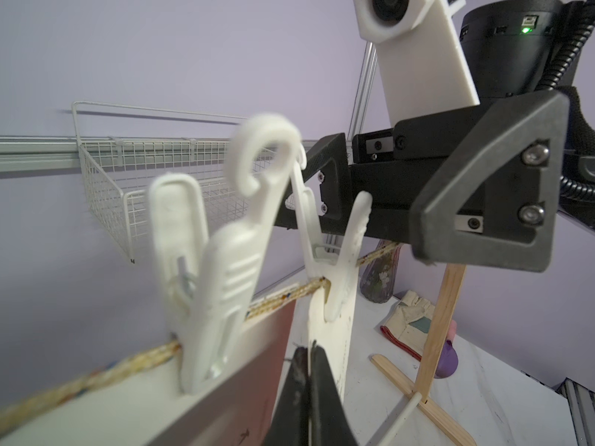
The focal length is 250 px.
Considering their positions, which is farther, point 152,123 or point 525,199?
point 152,123

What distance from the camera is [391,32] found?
124 mm

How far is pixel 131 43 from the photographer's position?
326 mm

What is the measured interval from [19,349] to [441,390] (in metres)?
0.737

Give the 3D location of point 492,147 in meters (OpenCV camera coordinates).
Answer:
(0.061, -0.022, 0.074)

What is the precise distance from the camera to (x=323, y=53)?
0.580 metres

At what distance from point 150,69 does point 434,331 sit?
23.40 inches

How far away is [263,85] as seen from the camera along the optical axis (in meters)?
0.488

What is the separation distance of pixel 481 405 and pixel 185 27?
0.844 metres

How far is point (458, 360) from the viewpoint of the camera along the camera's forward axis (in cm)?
60.3

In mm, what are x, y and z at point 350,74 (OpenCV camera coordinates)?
(149, -388, 683)

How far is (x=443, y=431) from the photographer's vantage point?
0.456m

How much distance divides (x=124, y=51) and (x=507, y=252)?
43.2 cm

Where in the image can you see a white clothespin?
[342, 262]

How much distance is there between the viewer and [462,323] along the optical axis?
28.04 inches

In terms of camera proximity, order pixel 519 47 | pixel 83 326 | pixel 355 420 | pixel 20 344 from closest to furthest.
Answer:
pixel 519 47, pixel 20 344, pixel 83 326, pixel 355 420

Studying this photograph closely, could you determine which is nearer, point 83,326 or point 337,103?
point 83,326

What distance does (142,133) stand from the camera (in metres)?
0.369
